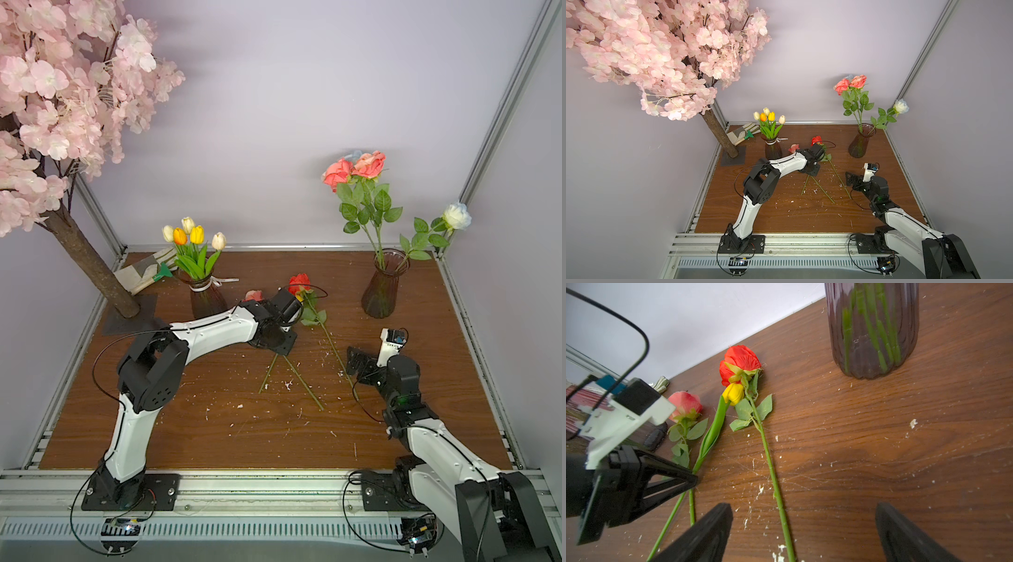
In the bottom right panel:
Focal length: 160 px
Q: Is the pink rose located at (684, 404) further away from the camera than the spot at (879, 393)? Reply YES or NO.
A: YES
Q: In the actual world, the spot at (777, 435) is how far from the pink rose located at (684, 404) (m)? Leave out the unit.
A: 0.243
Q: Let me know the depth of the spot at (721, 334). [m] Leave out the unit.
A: 0.500
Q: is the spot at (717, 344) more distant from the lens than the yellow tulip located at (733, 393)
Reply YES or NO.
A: YES
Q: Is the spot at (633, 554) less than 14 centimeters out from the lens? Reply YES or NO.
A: NO
